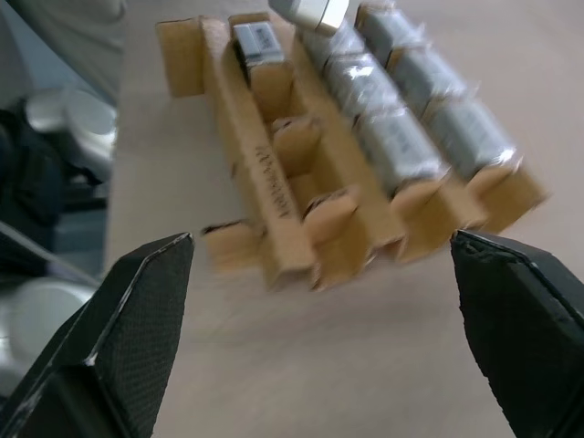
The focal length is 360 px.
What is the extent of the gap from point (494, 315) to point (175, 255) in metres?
0.073

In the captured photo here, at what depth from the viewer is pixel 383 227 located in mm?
167

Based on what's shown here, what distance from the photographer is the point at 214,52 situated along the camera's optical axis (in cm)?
22.2

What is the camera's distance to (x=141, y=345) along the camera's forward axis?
0.066 meters

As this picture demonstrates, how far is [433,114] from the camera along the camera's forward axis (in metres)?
0.212

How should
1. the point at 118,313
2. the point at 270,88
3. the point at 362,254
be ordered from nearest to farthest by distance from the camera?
the point at 118,313, the point at 362,254, the point at 270,88

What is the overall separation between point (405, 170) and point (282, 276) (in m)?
0.077

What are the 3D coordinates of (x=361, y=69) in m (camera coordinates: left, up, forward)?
(-0.044, 0.087, 0.212)

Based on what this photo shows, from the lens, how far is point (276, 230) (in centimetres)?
15.6

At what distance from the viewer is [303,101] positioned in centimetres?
21.8

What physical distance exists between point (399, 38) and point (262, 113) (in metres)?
0.104

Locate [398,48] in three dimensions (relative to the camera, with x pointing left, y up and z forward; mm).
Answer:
(-72, 109, 232)

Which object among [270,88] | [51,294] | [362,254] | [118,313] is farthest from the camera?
[51,294]

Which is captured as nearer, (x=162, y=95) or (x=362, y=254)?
(x=362, y=254)

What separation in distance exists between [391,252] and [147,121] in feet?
0.580

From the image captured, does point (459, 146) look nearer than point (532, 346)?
No

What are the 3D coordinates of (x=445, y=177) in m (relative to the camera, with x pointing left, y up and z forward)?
(-0.080, 0.020, 0.182)

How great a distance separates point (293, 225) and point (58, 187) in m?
0.295

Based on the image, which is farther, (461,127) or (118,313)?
(461,127)

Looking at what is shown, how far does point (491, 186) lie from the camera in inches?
7.84

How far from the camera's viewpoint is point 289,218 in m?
0.162

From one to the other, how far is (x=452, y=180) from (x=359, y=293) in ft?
0.255

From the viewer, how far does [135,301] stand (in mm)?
66
